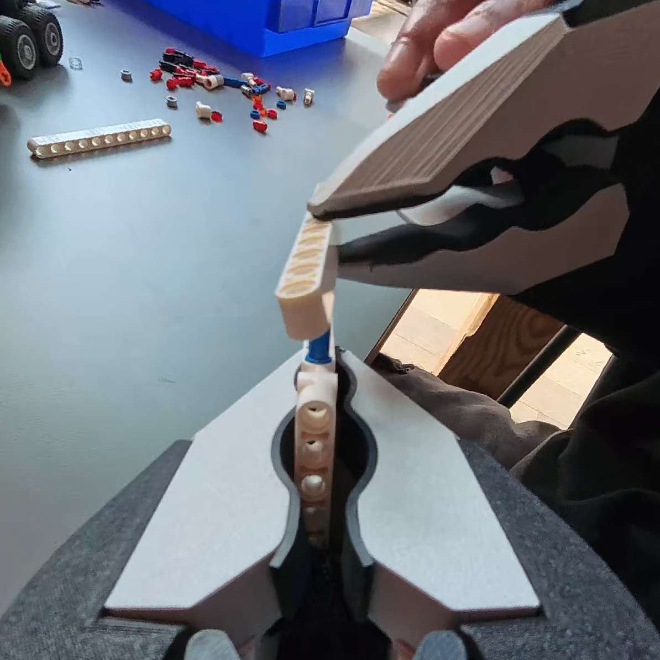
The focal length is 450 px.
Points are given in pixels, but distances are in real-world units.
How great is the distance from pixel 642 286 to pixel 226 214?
0.271m

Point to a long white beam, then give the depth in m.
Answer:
(99, 139), 0.284 m

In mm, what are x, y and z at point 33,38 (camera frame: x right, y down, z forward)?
(-189, -178, 320)

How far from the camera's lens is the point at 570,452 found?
0.270m

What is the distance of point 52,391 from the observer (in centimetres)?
16.1

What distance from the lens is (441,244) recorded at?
114 mm

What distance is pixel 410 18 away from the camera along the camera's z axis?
0.451 feet

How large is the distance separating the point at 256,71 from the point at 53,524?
16.72 inches

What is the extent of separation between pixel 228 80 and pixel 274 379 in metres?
0.360

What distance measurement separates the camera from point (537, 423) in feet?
1.271

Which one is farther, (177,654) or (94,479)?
(94,479)

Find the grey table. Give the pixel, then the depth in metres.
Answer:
[2,331], 0.175 metres

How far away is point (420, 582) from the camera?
0.202 ft

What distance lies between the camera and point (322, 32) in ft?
1.769

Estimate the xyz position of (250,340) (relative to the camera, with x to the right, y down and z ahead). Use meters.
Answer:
(-0.036, 0.008, 0.204)

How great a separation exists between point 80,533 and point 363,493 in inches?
1.93

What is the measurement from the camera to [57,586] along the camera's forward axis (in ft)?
0.201
